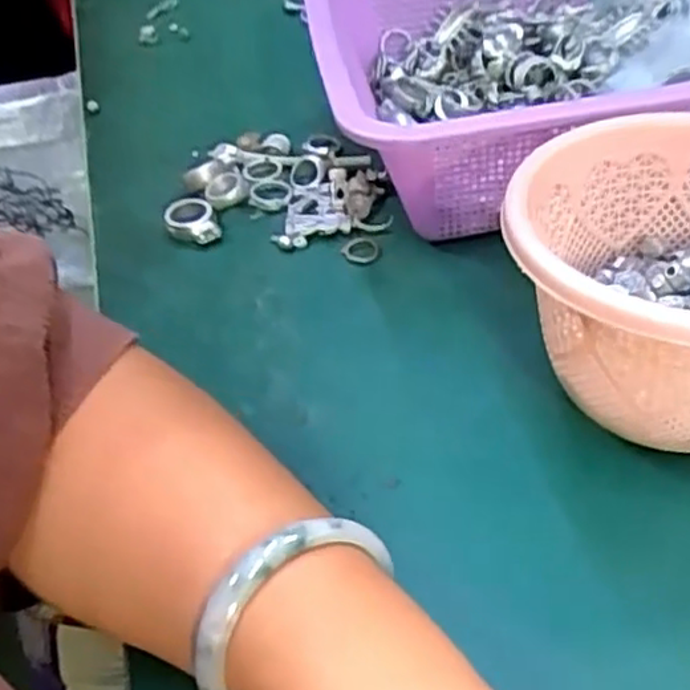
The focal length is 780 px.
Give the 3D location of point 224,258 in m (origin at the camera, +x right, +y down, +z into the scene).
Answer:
(-0.060, -0.043, 0.449)

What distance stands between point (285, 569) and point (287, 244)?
0.256 meters

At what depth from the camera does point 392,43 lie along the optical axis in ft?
1.691

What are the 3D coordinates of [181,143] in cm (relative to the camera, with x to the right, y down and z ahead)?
(-9.6, -12.1, 54.3)

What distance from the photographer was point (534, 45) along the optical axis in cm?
49.5

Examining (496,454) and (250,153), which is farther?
(250,153)

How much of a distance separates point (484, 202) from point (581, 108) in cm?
7.5

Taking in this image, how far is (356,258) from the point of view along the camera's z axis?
1.419 ft

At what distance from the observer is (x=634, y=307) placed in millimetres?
232

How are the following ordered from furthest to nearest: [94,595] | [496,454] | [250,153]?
[250,153] > [496,454] > [94,595]

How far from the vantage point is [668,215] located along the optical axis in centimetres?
34.8

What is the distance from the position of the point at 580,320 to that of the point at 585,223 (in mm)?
92

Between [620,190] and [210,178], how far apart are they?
0.237 metres

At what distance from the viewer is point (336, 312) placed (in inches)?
15.73

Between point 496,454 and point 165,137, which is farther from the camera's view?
point 165,137

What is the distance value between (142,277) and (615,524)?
0.901 ft

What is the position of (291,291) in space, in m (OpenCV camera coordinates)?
(-0.024, -0.025, 0.415)

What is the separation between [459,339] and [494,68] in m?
0.203

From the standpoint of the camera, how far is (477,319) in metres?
0.383

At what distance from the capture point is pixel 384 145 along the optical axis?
36.1cm

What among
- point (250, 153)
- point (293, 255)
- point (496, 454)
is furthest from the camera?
point (250, 153)

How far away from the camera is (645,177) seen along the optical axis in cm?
34.1
